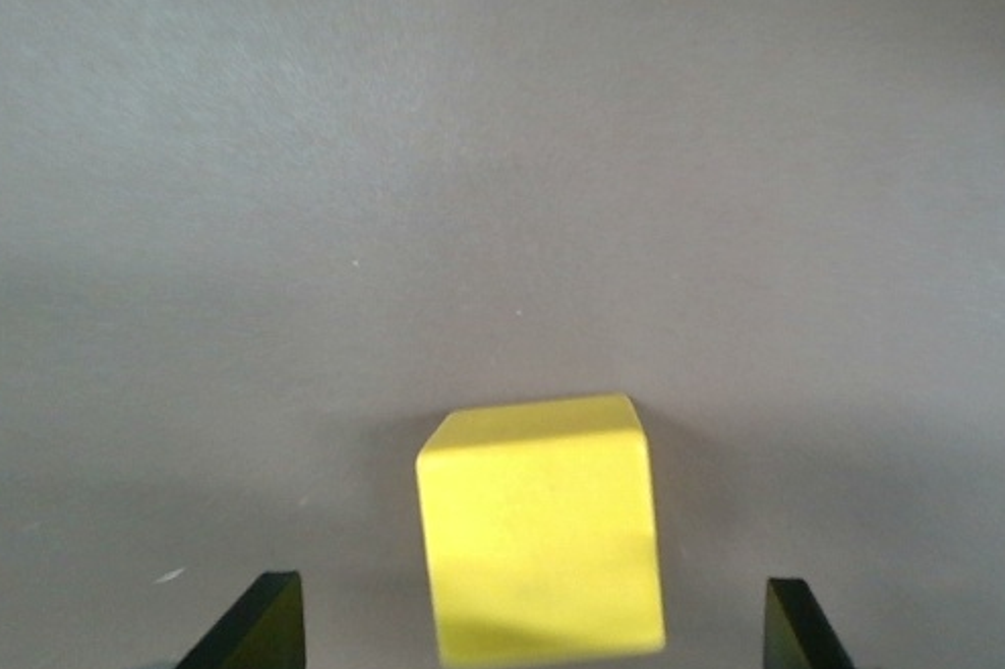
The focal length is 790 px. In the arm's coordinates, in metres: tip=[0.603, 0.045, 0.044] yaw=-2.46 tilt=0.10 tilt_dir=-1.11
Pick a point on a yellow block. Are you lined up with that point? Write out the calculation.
Yellow block: pixel (536, 491)
Spot straight below the gripper: (542, 586)
Error right in the picture ~ -0.001 m
Error up in the picture ~ 0.020 m
Picture right, in the arm's axes = (cos(yaw), sin(yaw)) = (cos(-2.46), sin(-2.46)) = (-0.777, -0.630)
Picture up, in the arm's axes = (-sin(yaw), cos(yaw)) = (0.630, -0.777)
Move = error right * picture right + error up * picture up = -0.001 * (-0.777, -0.630) + 0.020 * (0.630, -0.777) = (0.013, -0.015) m
Goal = tip + move = (0.603, 0.045) + (0.013, -0.015) = (0.616, 0.030) m
Length of the move = sqrt(0.013**2 + (-0.015)**2) = 0.01985 m
Lined up (within 0.02 m)? 0.01985 < 0.02, so yes
